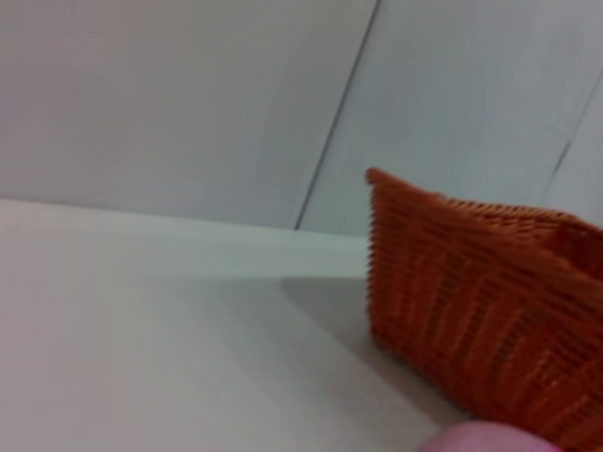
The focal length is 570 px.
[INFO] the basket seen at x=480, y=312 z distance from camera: 353 millimetres
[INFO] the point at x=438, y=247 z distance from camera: 368 millimetres
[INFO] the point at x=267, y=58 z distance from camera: 501 millimetres
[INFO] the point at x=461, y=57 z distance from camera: 613 millimetres
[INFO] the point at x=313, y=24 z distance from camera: 508 millimetres
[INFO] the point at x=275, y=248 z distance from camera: 558 millimetres
